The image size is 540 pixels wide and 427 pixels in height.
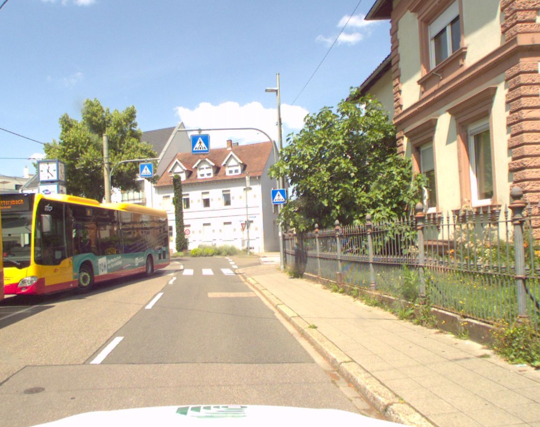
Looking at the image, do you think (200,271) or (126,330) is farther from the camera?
(200,271)

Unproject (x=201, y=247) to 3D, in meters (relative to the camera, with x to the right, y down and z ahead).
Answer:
(-7.25, 3.44, 44.12)

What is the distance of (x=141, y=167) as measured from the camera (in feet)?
82.2

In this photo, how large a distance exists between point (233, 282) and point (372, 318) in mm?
9570

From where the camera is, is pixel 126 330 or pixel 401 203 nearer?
pixel 126 330

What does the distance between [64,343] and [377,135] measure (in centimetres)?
1095

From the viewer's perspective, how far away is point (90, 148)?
26.8 metres

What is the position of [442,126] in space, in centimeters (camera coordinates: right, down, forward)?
(442, -224, 1262)

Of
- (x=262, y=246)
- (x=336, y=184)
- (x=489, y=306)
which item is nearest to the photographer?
(x=489, y=306)

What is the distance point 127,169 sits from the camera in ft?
92.9

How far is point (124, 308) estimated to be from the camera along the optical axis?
31.3 feet

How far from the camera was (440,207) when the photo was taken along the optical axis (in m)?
12.8

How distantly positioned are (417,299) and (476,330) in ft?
5.01

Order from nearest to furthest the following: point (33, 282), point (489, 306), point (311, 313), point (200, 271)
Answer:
point (489, 306) → point (311, 313) → point (33, 282) → point (200, 271)

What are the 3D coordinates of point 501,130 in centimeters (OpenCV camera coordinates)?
(479, -171, 1033)

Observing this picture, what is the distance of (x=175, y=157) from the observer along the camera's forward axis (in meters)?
57.2

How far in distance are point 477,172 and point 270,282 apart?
6538mm

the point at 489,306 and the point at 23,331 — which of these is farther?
the point at 23,331

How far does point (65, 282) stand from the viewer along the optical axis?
11651mm

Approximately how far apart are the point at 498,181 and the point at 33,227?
10933 mm

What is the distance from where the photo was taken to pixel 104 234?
1819 cm

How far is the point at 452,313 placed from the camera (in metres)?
6.13

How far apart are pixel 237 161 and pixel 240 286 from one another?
119 ft
